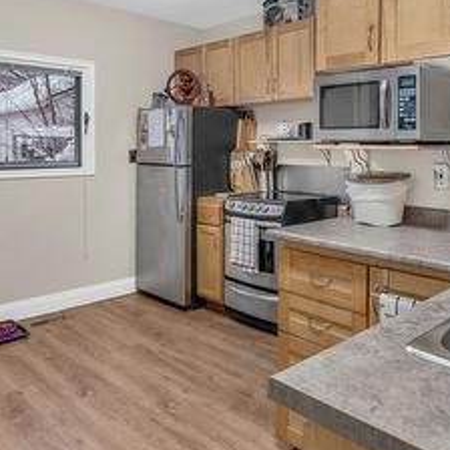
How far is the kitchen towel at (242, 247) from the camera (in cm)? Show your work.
Edges: (242, 217), (242, 268)
True size ≈ 35.8 cm
Size in the image = 268 − 217 = 51 px
Focal length ≈ 460 px
Distance from the camera = focal length × true size ÷ size in the image = 460 × 35.8 ÷ 51 = 322.9 cm
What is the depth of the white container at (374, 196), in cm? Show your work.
Edges: (346, 190), (409, 190)
True size ≈ 31.1 cm
Size in the image = 409 − 346 = 63 px
Distance from the camera = focal length × true size ÷ size in the image = 460 × 31.1 ÷ 63 = 227.1 cm
